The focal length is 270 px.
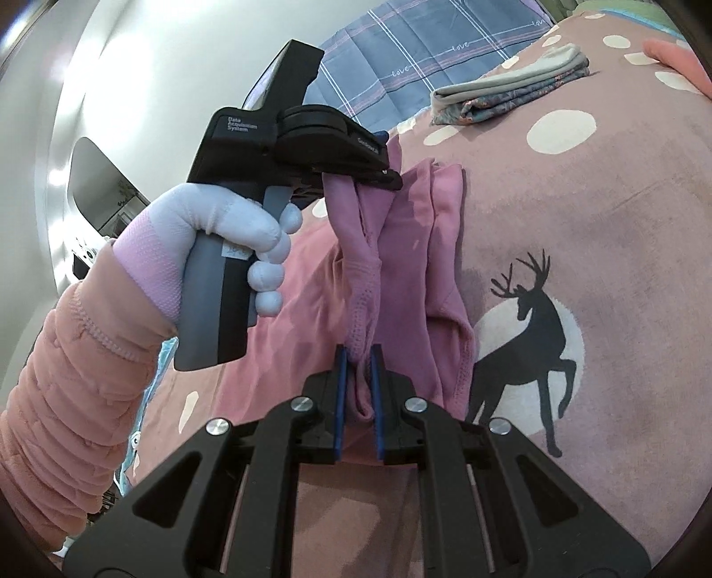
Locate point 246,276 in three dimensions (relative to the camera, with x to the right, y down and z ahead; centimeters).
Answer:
(-6.0, -0.3, 13.9)

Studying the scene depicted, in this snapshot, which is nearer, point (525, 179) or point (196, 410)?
point (525, 179)

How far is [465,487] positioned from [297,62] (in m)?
0.219

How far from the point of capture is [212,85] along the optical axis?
996 mm

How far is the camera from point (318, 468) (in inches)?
5.40

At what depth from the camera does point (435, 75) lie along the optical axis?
0.707m

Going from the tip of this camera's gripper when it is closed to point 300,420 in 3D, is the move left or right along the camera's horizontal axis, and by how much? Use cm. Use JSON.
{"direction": "left", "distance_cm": 1.8}

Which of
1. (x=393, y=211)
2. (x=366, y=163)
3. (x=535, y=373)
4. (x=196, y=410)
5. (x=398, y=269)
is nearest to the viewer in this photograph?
(x=535, y=373)

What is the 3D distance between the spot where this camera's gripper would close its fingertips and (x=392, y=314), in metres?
0.038

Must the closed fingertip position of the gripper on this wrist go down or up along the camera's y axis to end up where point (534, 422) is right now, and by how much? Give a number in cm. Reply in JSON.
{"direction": "down", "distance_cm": 2.1}

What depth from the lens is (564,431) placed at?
0.236 ft

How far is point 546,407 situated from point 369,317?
0.096 meters

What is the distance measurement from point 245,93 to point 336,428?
58.16 inches

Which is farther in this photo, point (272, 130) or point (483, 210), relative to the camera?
point (483, 210)

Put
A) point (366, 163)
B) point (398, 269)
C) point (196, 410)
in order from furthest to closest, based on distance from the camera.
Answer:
point (196, 410)
point (398, 269)
point (366, 163)

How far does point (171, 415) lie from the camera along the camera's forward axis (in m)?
0.348

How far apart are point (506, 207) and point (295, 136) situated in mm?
139

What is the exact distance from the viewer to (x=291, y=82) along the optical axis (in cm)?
13.3

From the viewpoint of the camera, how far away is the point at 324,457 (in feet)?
0.217

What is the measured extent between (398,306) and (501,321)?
2.35 inches

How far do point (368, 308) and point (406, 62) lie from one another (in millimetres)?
1010

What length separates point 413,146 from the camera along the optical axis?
34.6 centimetres

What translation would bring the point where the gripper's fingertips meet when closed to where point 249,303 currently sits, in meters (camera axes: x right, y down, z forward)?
(-0.062, -0.025, 0.015)

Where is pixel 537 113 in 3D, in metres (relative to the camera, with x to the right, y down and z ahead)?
(0.174, -0.164, 0.182)

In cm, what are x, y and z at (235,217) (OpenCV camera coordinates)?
(-5.9, -3.1, 12.0)

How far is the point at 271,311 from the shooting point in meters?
0.147
